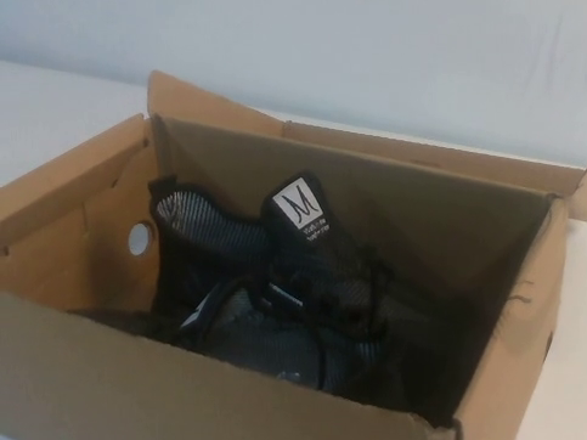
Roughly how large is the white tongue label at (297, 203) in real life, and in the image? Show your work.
Physical size ≈ 2.7 cm
Endpoints: (287, 187), (310, 222)
Size in pixels = √((310 - 287)² + (222 - 187)²) = 42 px
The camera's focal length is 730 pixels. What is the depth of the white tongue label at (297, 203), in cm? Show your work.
Distance = focal length · physical size / size in pixels = 730 · 2.7 / 42 = 46.9 cm
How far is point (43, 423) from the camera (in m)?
0.403
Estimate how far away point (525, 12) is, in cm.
70.8
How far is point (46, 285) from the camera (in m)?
0.481
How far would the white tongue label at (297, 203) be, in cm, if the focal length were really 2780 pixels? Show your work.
Distance = focal length · physical size / size in pixels = 2780 · 2.7 / 42 = 178.7 cm
